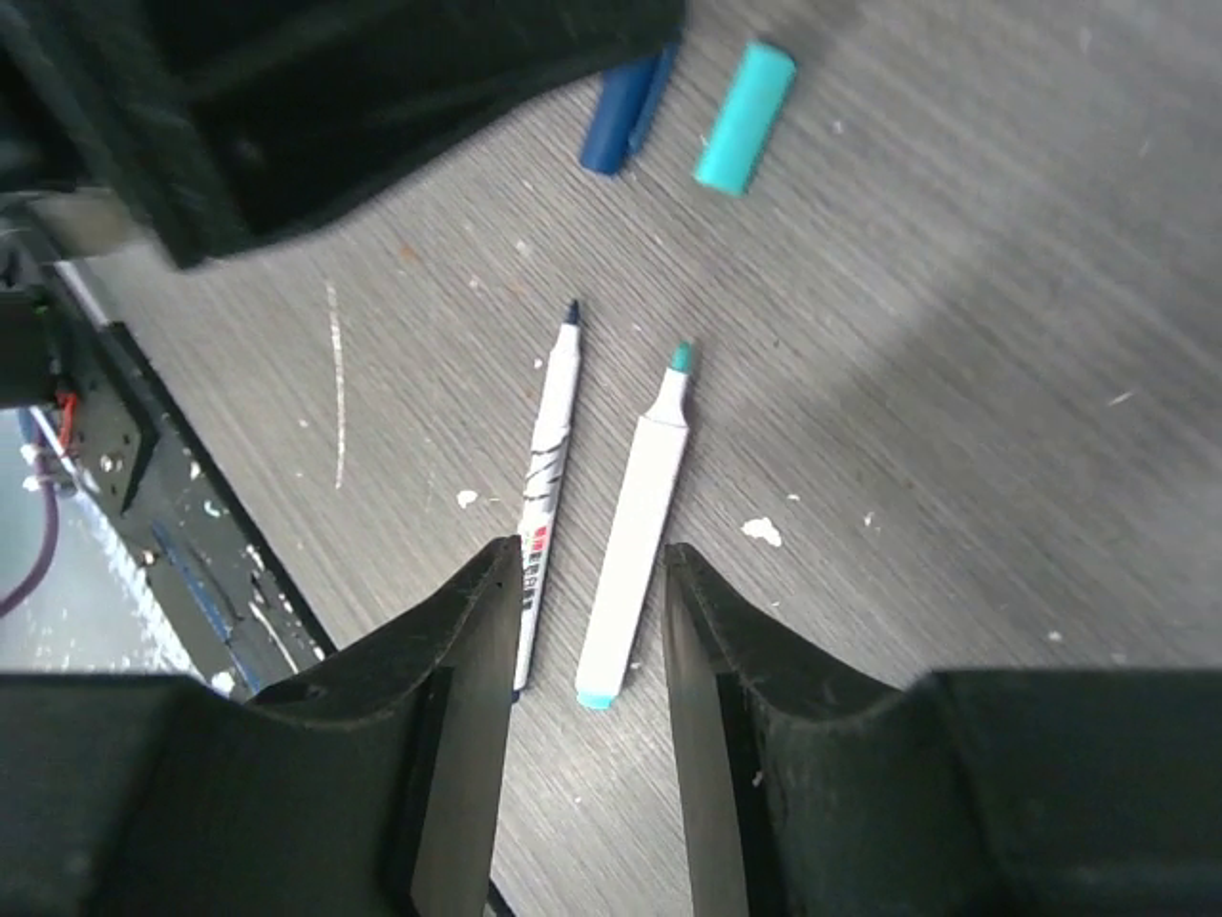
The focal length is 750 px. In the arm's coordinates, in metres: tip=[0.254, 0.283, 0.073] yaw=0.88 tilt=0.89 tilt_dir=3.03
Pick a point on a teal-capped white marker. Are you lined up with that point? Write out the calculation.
Teal-capped white marker: pixel (659, 440)
Going straight down, the gripper lands at: (720, 503)
Offset right in the image ≈ -0.015 m
Offset up in the image ≈ 0.016 m
Image right, in the arm's axes = (cos(yaw), sin(yaw)) = (cos(0.88), sin(0.88)) = (0.637, 0.771)
Image up, in the arm's axes = (-sin(yaw), cos(yaw)) = (-0.771, 0.637)
Move = offset right × image right + offset up × image up = -0.015 × (0.637, 0.771) + 0.016 × (-0.771, 0.637) = (-0.022, -0.001) m
Goal = tip + move = (0.254, 0.283) + (-0.022, -0.001) = (0.232, 0.282) m
Distance to move = √((-0.022)² + (-0.001)²) = 0.022 m
Lined up (within 0.02 m)? 0.022 ≥ 0.02, so no
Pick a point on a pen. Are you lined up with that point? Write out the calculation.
Pen: pixel (548, 440)
Going straight down, the gripper lands at: (720, 503)
Offset right in the image ≈ -0.051 m
Offset up in the image ≈ 0.014 m
Image right, in the arm's axes = (cos(yaw), sin(yaw)) = (cos(0.88), sin(0.88)) = (0.637, 0.771)
Image up, in the arm's axes = (-sin(yaw), cos(yaw)) = (-0.771, 0.637)
Move = offset right × image right + offset up × image up = -0.051 × (0.637, 0.771) + 0.014 × (-0.771, 0.637) = (-0.043, -0.030) m
Goal = tip + move = (0.254, 0.283) + (-0.043, -0.030) = (0.211, 0.253) m
Distance to move = √((-0.043)² + (-0.030)²) = 0.052 m
Lined up (within 0.02 m)? 0.052 ≥ 0.02, so no
